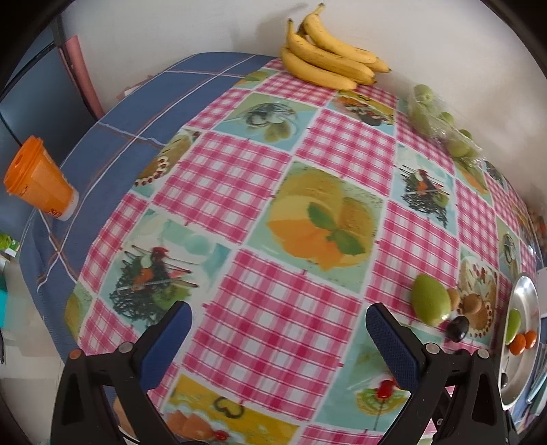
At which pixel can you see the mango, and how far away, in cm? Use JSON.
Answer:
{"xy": [430, 304], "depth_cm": 14.7}

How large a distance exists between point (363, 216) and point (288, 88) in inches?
10.65

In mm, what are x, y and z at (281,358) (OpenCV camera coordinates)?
(3, 98, 155)

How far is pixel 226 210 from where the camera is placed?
0.205 m

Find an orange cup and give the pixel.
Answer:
[38,183]

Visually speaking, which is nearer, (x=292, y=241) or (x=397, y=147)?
(x=292, y=241)

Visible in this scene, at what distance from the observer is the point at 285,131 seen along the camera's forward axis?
252mm

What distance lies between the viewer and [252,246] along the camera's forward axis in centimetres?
19.2

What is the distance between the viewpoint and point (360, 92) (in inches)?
12.54

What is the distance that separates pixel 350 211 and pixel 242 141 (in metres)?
0.156

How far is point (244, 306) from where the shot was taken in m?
0.171

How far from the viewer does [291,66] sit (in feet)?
0.984

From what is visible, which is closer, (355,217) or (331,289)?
(331,289)

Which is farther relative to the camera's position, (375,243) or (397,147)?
(397,147)

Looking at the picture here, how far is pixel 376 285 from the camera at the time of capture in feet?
0.597

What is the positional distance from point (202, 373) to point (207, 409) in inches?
1.48

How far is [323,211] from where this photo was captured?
209 mm

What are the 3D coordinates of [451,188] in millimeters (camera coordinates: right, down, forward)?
(271, -82, 236)

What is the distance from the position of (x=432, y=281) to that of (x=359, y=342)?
90 millimetres
